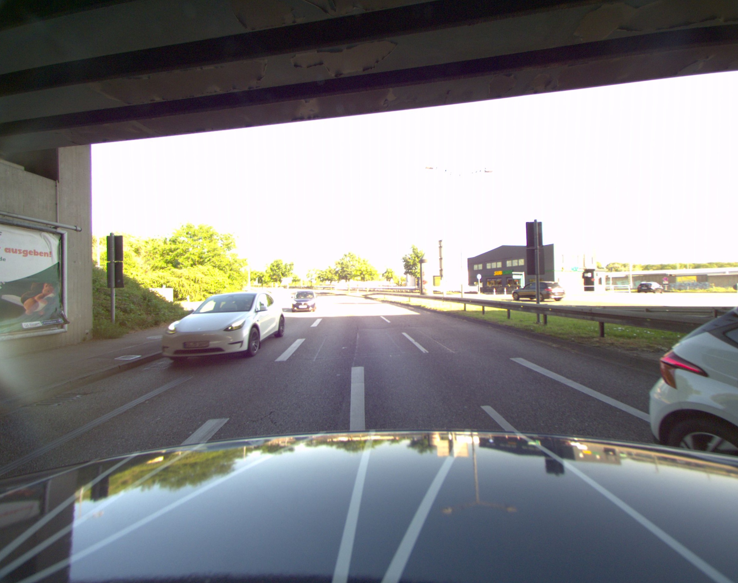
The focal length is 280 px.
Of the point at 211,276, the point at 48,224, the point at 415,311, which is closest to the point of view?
the point at 48,224

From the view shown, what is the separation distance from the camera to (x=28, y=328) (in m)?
6.92

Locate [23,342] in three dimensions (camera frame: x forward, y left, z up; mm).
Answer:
(6836, 8141, -1199)

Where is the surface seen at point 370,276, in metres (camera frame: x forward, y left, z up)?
(50.61, -0.42, 2.69)

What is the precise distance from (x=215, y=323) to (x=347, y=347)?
3413 millimetres

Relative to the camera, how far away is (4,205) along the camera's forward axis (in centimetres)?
664

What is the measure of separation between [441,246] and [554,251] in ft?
88.3

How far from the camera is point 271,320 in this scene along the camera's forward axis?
886 cm

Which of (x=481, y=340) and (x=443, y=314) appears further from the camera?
(x=443, y=314)

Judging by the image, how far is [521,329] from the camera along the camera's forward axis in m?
8.95

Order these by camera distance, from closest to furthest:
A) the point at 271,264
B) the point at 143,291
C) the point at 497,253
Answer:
the point at 143,291, the point at 497,253, the point at 271,264

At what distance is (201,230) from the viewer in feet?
176

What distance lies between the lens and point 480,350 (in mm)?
7101

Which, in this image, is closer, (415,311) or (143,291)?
(143,291)

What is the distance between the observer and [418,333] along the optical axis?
32.6ft

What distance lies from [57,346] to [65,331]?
42cm

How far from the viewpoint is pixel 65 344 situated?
7.90 metres

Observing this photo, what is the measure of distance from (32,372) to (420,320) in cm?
1216

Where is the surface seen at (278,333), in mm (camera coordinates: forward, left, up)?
(9539, 2981, -1397)

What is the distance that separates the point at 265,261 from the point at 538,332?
65.6 meters

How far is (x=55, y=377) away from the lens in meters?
5.60

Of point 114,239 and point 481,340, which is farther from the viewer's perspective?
point 114,239

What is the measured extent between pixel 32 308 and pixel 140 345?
2427 millimetres
